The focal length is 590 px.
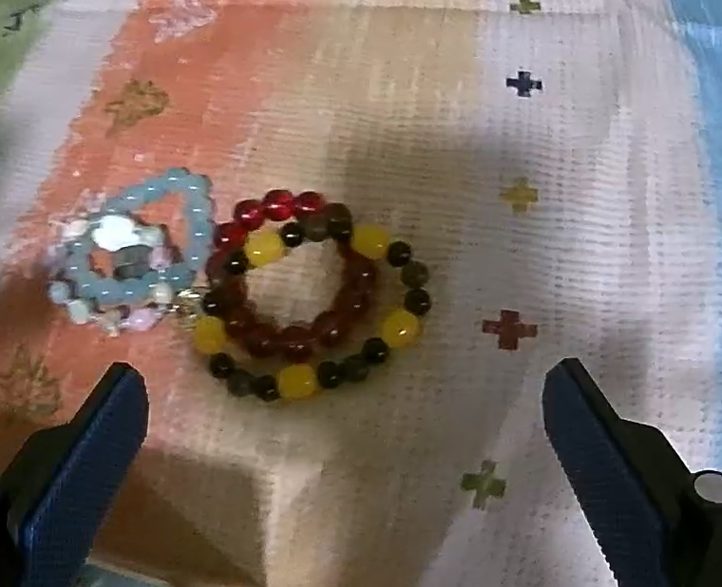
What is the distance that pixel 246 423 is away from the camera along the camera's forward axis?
0.21 metres

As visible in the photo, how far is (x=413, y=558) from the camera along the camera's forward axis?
175 millimetres

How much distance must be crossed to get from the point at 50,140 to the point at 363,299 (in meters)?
0.20

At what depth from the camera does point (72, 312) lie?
23.2 centimetres

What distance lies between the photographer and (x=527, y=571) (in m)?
0.17

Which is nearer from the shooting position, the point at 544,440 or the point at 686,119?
the point at 544,440

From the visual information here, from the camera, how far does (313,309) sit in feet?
0.73

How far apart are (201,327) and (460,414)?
3.86 inches

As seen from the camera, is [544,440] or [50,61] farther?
[50,61]

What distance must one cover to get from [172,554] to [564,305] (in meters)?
0.17

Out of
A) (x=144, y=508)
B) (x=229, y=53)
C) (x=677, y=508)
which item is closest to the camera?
(x=677, y=508)

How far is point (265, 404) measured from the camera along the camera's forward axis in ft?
0.69

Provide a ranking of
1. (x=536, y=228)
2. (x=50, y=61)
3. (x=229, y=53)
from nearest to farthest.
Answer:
1. (x=536, y=228)
2. (x=229, y=53)
3. (x=50, y=61)

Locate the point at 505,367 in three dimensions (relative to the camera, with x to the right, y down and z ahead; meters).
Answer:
(0.051, 0.026, 0.200)

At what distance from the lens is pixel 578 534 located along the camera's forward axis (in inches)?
6.69

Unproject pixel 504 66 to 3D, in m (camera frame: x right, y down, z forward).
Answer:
(0.068, -0.104, 0.251)

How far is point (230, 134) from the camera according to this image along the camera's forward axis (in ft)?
0.85

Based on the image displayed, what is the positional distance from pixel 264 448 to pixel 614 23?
25.3 centimetres

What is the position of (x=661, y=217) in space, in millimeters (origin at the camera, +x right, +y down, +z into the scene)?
(121, -28, 212)

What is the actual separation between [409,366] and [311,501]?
2.33 inches

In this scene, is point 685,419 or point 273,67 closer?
point 685,419

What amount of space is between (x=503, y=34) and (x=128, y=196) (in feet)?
0.64

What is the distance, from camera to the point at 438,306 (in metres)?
0.21
